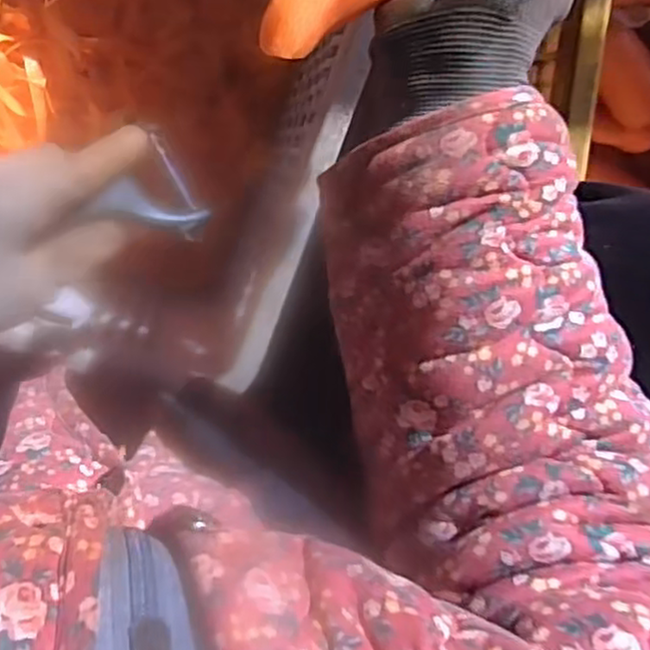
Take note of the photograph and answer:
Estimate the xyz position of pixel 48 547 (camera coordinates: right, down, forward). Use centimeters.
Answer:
(-8.3, 6.5, 20.5)

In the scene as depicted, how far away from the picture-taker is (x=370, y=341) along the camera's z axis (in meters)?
0.313

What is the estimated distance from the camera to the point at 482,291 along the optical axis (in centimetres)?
28.7

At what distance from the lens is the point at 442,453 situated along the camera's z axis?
0.304 m

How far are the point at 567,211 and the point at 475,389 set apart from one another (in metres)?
0.079

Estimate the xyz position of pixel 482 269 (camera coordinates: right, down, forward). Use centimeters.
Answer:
(5.6, -2.4, 28.6)

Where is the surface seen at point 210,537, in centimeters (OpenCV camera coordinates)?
(-3.9, 6.5, 23.1)

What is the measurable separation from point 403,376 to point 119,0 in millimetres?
487

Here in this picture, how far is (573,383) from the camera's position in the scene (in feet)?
0.982

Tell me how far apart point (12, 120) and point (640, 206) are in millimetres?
470

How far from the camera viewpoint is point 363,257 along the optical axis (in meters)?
0.304

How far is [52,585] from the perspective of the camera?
0.636 ft

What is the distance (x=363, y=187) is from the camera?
29.7 cm

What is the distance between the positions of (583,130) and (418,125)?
230mm

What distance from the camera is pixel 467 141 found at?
0.909ft

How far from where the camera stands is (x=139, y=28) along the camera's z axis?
604 millimetres
